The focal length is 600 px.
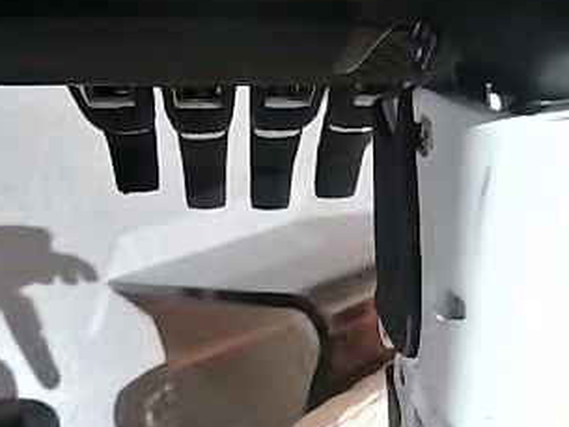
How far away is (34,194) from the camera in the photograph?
1.925 feet

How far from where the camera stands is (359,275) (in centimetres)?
75.1

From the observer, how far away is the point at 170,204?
65.4 centimetres

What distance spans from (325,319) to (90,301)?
0.277m

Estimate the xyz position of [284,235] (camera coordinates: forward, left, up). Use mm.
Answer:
(714, 1, -27)

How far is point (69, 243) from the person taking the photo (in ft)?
1.945

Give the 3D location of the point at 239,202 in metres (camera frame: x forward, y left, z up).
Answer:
(0.696, 0.053, 0.012)

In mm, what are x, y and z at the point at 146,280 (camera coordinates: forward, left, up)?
(619, 145, -71)

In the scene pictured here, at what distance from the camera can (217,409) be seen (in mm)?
634

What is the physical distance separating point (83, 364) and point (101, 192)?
176 mm

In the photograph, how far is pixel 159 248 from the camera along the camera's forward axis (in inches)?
25.11

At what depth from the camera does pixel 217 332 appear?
65.0 centimetres

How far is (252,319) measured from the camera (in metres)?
0.673

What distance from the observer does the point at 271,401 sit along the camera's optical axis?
665mm
